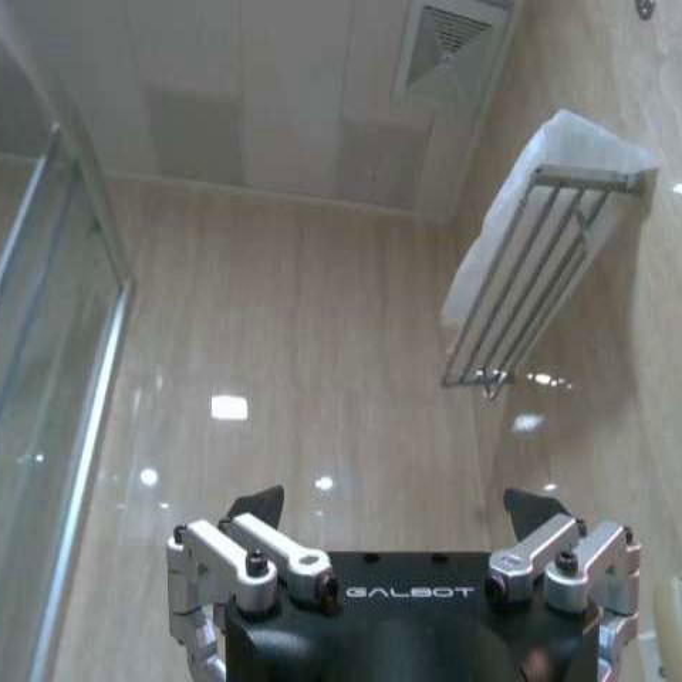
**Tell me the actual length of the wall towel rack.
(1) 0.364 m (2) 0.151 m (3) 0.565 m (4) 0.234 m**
(3)

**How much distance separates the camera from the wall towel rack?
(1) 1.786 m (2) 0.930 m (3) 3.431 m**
(2)

